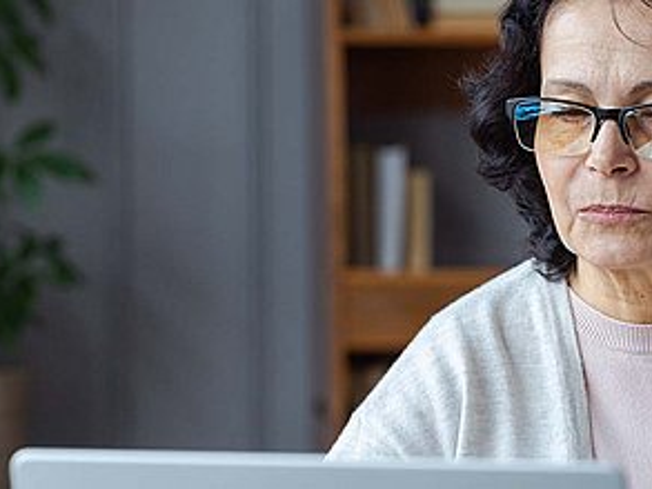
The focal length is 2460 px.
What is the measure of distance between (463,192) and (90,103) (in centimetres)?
79

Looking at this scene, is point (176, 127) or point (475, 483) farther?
point (176, 127)

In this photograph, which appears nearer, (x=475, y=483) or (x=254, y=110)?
(x=475, y=483)

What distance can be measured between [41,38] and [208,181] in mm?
442

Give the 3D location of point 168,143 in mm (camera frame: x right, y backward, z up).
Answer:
(-322, -5059, 207)

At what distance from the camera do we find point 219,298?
16.8 feet

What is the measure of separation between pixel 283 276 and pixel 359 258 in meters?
0.29

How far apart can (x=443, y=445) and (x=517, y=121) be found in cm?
24

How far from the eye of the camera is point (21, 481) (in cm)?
142

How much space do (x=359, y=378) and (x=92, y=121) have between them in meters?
0.76

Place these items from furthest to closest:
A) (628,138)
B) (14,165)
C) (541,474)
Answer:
(14,165) > (628,138) > (541,474)

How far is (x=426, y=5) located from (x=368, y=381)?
751 millimetres

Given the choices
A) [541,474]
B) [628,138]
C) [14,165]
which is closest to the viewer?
[541,474]

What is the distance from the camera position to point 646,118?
1.72 metres

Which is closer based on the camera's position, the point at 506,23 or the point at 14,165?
the point at 506,23

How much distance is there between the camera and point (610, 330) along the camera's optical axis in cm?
181

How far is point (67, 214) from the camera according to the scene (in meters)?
5.05

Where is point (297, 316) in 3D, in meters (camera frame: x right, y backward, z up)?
(-0.06, -5.11, -0.15)

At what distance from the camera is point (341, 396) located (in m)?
4.74

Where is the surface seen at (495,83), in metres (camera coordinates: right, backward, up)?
(0.13, -1.86, 0.12)

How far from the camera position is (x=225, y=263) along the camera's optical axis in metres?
5.10

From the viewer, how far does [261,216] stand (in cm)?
508

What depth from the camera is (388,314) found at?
4812 mm
